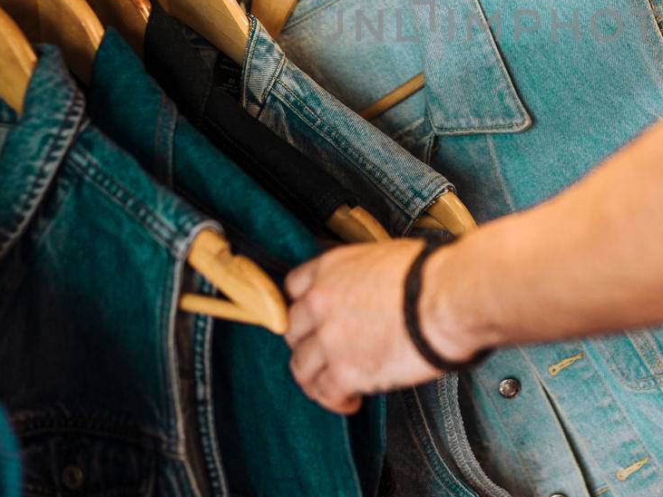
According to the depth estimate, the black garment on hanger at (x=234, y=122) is one hundred five centimetres from the camera.
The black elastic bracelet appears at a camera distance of eighty-nine centimetres.
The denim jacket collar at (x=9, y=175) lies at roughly ninety-seven centimetres from the camera.
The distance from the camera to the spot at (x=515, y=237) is eighty-five centimetres.
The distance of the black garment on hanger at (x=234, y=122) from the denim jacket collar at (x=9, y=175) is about fourteen centimetres.
